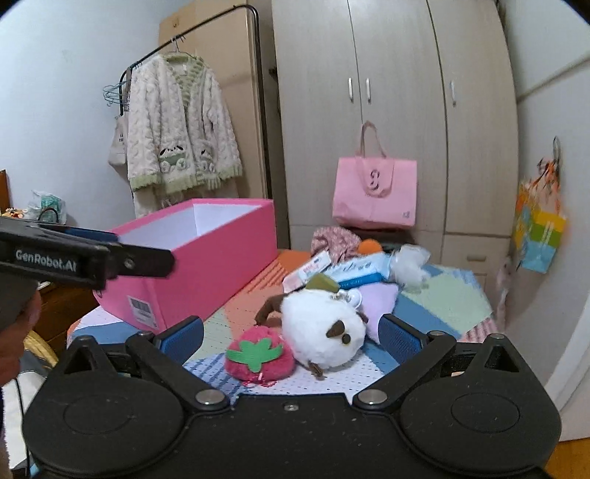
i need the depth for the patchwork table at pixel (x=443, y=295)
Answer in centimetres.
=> 36.2 centimetres
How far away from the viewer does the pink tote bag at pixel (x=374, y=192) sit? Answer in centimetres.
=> 97.8 centimetres
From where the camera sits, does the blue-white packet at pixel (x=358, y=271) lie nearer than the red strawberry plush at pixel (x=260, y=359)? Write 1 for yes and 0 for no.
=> 0
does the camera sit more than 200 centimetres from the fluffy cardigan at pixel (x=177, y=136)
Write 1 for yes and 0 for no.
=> 0
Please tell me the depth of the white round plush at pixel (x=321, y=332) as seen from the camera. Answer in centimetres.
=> 23.7 centimetres
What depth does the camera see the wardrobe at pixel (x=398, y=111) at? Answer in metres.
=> 0.929 metres
